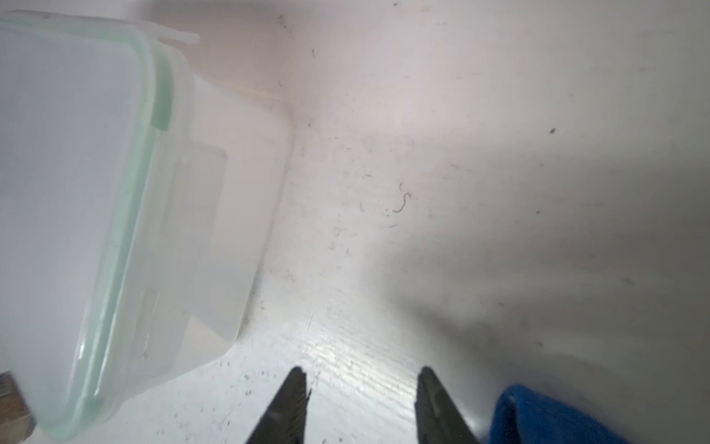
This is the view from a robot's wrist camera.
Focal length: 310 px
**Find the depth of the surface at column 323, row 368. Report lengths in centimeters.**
Around 14.9 cm.

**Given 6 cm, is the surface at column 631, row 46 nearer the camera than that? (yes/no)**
No.

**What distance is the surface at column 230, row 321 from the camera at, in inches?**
Around 6.5 in.

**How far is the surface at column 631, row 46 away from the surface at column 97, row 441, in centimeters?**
Around 38.8 cm.

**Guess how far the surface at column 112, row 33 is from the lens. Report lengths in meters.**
Around 0.108 m.

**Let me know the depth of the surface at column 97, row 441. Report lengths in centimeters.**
Around 24.3 cm.

